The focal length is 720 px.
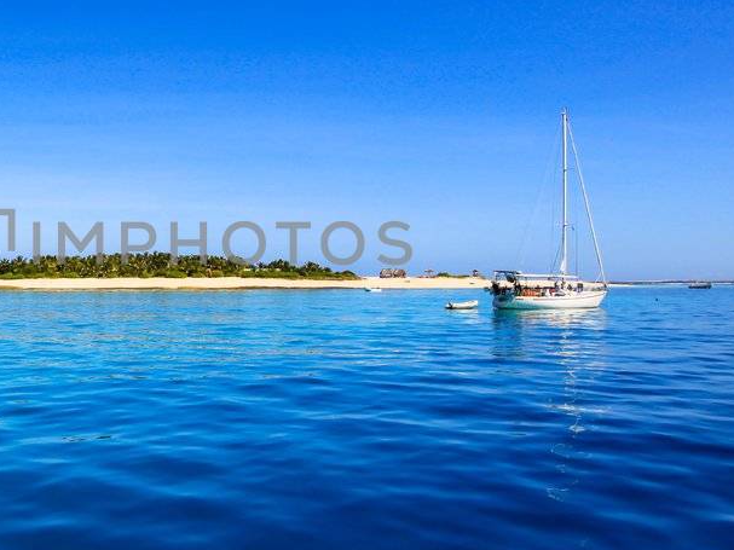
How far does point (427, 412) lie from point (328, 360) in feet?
26.8

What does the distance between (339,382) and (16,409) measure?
25.7 feet

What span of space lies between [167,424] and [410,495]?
4.70m

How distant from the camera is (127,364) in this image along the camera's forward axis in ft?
64.3

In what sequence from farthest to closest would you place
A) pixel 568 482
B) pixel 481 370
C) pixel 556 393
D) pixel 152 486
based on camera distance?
pixel 481 370
pixel 556 393
pixel 568 482
pixel 152 486

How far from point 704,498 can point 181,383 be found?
1024cm

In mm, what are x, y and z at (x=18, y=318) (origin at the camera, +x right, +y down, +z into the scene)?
(-19864, 2837, 37817)

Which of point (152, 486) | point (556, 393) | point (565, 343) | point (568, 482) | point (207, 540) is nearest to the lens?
point (207, 540)

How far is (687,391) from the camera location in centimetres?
1906

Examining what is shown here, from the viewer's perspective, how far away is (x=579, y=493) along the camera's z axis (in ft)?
31.7

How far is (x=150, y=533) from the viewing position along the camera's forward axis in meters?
6.85

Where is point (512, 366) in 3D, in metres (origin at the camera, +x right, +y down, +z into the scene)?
(3.54, 2.66, 23.22)

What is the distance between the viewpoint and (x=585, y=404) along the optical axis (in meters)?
16.5

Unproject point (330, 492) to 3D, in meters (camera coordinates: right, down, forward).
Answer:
(-0.56, 2.56, 8.83)

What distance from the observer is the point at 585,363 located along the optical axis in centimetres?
2492

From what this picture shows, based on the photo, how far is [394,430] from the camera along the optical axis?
12567 millimetres

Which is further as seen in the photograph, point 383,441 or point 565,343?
point 565,343

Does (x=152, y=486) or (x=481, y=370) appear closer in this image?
(x=152, y=486)

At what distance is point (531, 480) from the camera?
10098mm

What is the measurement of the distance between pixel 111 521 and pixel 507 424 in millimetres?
8150

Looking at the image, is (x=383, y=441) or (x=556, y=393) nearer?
(x=383, y=441)

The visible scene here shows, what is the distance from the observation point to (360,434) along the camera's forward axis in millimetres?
12101

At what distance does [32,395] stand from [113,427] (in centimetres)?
356
